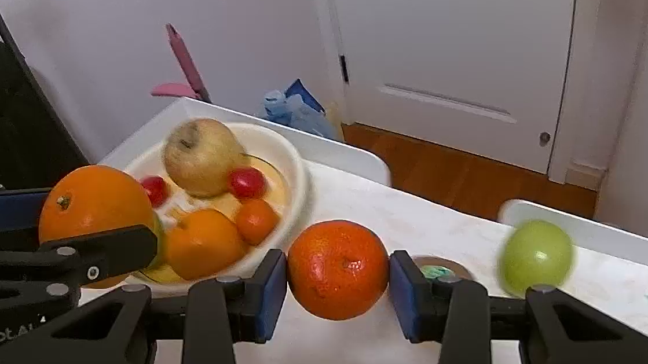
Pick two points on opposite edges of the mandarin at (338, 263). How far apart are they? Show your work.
Real size ≈ 3.4 cm
Edge pixels: (338, 220), (338, 320)
Size in the image = 320 − 220 = 100 px
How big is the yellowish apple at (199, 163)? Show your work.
Real size ≈ 7.2 cm
Edge pixels: (178, 187), (230, 129)
Size in the image = √((230 − 178)² + (187 − 129)²) = 78 px
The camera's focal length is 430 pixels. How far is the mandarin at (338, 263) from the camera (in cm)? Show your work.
Distance = focal length × real size ÷ size in the image = 430 × 3.4 ÷ 100 = 14.6 cm
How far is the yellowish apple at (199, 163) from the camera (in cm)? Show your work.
Distance = focal length × real size ÷ size in the image = 430 × 7.2 ÷ 78 = 39.7 cm
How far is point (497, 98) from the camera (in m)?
1.264
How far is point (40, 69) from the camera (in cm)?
71.5
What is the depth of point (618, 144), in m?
1.049
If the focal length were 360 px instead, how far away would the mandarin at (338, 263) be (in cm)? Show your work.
Distance = focal length × real size ÷ size in the image = 360 × 3.4 ÷ 100 = 12.2 cm
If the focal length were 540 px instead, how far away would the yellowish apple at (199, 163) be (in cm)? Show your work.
Distance = focal length × real size ÷ size in the image = 540 × 7.2 ÷ 78 = 49.8 cm
